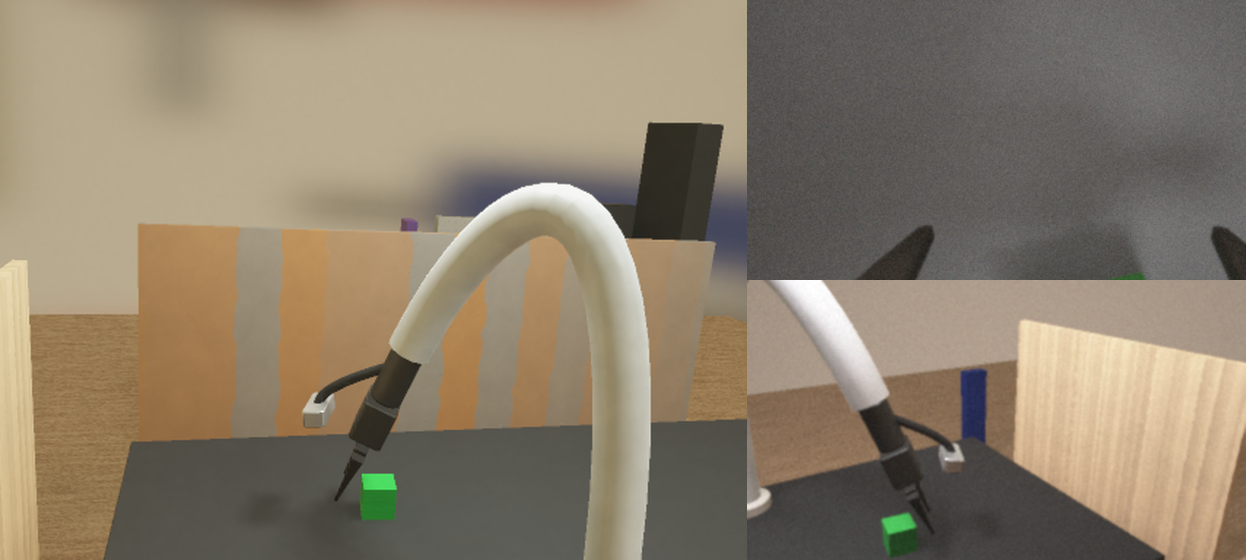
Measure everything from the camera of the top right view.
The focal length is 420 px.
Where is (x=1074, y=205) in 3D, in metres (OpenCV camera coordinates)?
(0.026, 0.022, 0.136)

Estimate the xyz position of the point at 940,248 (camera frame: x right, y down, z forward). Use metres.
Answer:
(-0.018, 0.036, 0.143)

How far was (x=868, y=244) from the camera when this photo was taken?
0.15 meters

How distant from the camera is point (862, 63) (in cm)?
14.0

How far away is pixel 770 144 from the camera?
14.6cm

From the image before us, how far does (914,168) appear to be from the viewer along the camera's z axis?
0.14m

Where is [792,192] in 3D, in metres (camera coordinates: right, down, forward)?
(-0.065, 0.018, 0.147)

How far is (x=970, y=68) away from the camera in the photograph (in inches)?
5.34

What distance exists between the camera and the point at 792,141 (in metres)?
0.14

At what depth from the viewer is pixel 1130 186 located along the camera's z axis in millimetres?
133

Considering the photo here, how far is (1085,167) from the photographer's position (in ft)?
0.44

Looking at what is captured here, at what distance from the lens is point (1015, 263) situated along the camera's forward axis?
0.461 ft
